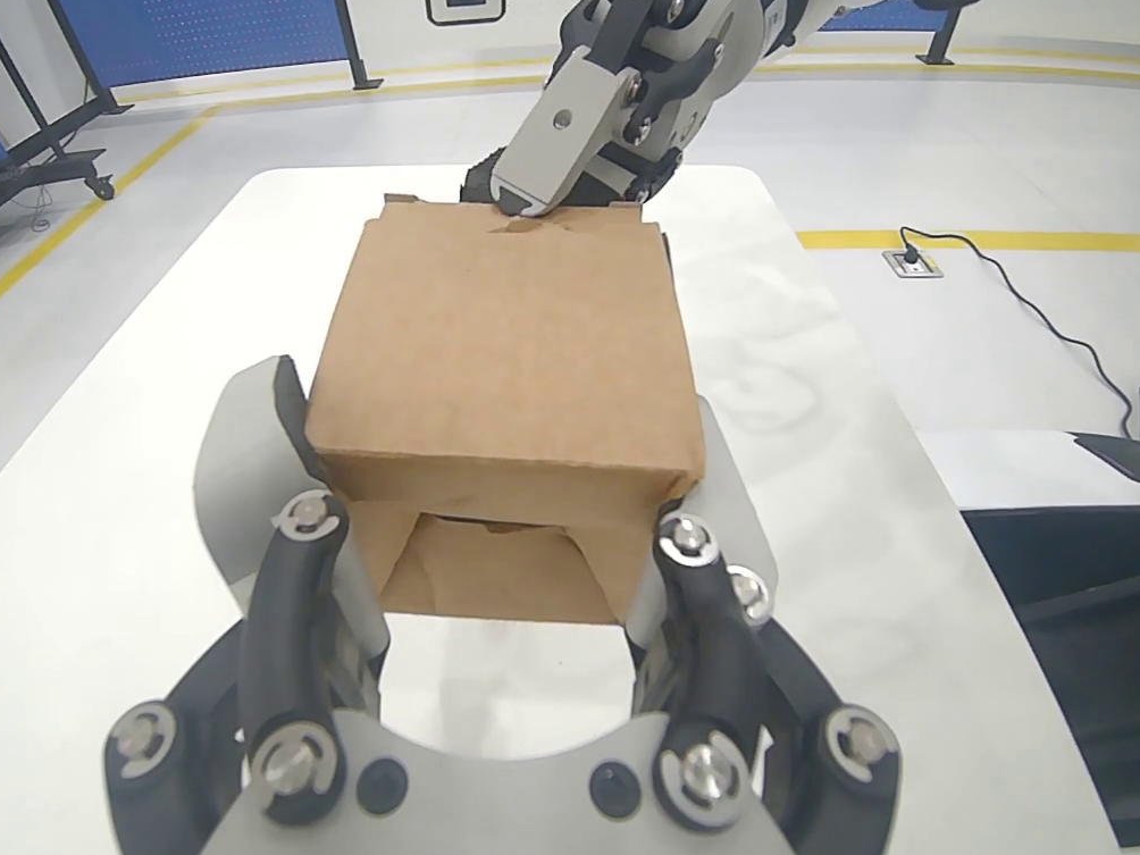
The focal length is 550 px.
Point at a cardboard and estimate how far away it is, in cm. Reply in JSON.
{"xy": [506, 418], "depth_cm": 10.3}
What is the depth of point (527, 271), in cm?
12.9
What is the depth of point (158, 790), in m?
0.063
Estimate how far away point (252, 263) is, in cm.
51.0
